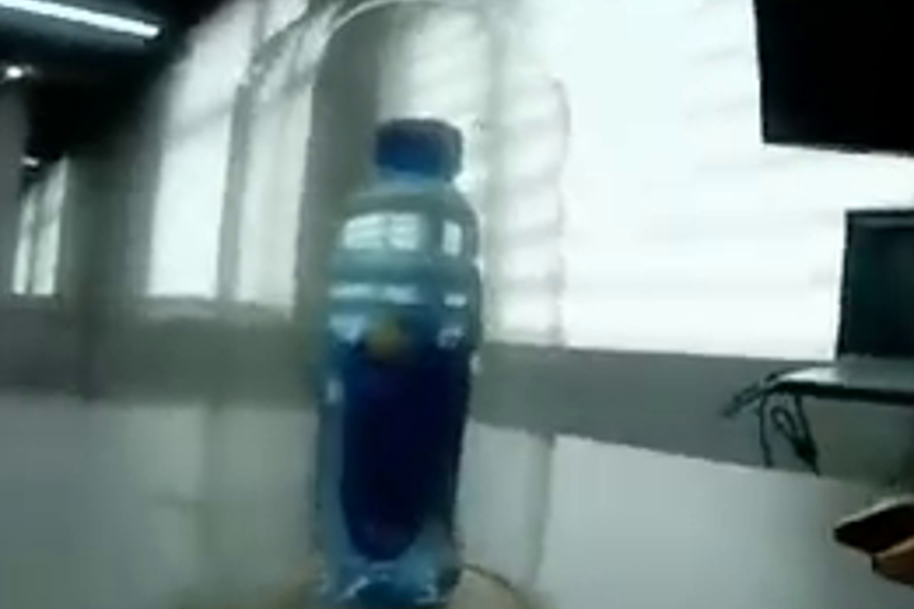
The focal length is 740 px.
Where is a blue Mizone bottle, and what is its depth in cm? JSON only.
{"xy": [404, 274], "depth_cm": 29.6}
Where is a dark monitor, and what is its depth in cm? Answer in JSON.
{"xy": [908, 36], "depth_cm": 78.4}
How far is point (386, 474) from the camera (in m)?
0.30
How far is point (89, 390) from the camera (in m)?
1.13
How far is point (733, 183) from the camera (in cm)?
144.4
